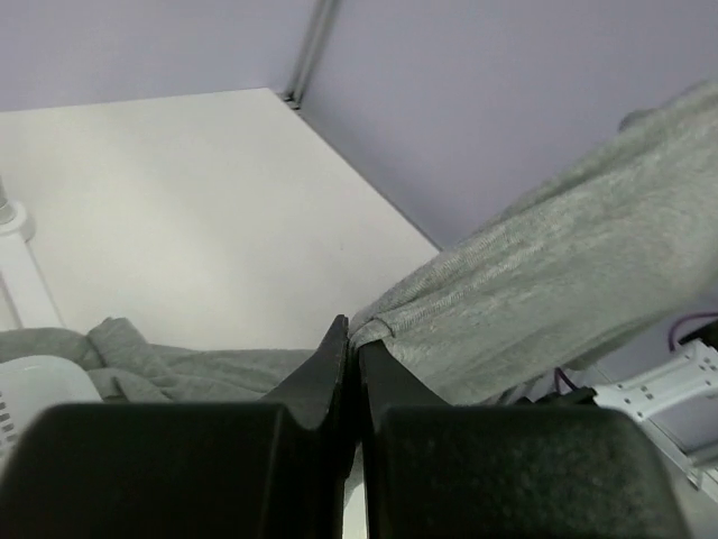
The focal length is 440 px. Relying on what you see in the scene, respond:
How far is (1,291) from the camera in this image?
438mm

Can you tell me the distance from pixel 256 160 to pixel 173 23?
9.15 inches

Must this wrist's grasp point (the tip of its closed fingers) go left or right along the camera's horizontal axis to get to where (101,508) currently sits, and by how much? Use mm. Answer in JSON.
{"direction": "left", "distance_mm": 16}

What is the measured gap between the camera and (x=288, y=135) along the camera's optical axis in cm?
82.7

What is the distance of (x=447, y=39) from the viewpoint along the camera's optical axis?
730 mm

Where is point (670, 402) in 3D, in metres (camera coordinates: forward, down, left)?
(0.487, 0.145, -0.349)

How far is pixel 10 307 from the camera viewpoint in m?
0.430

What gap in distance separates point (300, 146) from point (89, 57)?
348 mm

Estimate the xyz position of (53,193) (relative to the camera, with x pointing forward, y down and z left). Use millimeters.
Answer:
(537, -99, 381)

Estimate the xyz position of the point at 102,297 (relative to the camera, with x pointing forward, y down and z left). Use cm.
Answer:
(48.0, 2.6, 28.5)

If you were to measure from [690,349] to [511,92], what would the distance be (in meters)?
0.449

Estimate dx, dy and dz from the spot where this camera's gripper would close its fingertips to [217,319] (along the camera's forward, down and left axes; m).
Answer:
(0.372, 0.035, 0.169)

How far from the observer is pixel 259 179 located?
0.713 metres

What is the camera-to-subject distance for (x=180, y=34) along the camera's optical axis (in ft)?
2.229

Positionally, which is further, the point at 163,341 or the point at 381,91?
the point at 381,91

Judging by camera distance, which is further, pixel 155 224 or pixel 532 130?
pixel 532 130

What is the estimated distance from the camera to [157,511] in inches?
1.18

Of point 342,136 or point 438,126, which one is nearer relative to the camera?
point 438,126

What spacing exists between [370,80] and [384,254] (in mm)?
367

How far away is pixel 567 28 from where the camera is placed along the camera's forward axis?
617mm

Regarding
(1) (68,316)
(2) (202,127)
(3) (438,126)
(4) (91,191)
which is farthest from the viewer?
(3) (438,126)

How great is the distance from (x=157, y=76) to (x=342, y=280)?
0.453 meters

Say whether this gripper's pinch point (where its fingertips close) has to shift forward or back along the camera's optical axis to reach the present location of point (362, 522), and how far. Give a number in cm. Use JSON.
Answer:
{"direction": "back", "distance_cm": 7.3}

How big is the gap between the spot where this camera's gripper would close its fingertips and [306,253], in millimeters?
511

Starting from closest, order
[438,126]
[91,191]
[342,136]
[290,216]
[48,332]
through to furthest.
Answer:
[48,332], [91,191], [290,216], [438,126], [342,136]

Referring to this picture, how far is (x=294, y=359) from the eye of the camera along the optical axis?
51.3 cm

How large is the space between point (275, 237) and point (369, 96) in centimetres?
39.8
